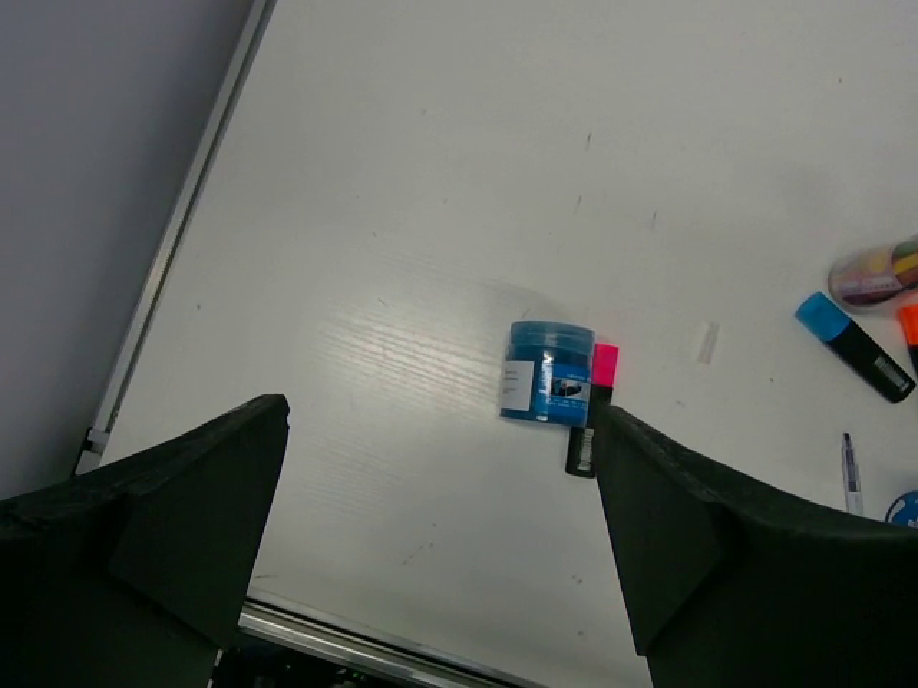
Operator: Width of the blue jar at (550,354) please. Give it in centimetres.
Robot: 6.0 centimetres
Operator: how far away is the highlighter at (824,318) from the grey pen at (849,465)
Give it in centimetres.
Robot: 11.8 centimetres
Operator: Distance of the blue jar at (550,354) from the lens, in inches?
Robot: 15.5 inches
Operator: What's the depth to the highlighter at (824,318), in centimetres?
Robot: 44.4 centimetres
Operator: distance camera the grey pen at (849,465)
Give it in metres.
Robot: 0.443 metres
